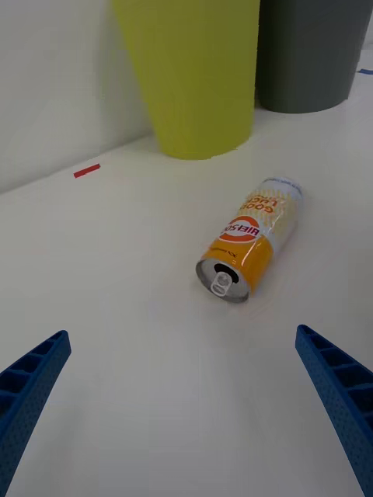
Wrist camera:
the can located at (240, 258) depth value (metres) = 0.241
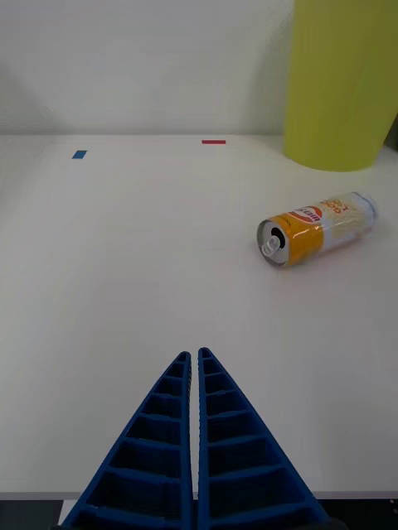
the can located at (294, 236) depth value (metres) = 0.316
